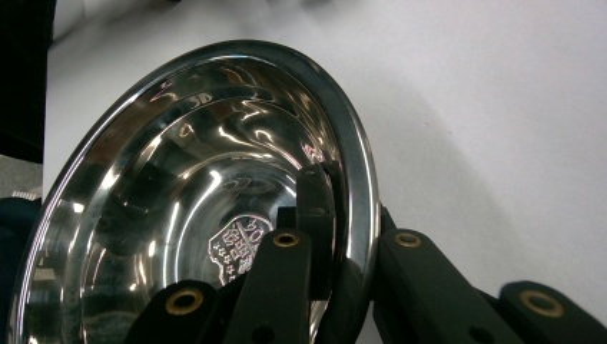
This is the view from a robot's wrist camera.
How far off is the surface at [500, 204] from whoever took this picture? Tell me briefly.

Looks like 11.4 centimetres.

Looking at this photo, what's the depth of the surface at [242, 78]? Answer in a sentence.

That's 11.0 centimetres.

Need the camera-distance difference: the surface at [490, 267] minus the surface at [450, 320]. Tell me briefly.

by 6.2 centimetres

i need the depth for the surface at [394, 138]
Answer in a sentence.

The depth is 13.7 centimetres.

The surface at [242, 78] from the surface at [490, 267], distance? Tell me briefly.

Looks like 11.0 centimetres.

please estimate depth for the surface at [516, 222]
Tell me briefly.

Roughly 11.1 centimetres from the viewpoint.

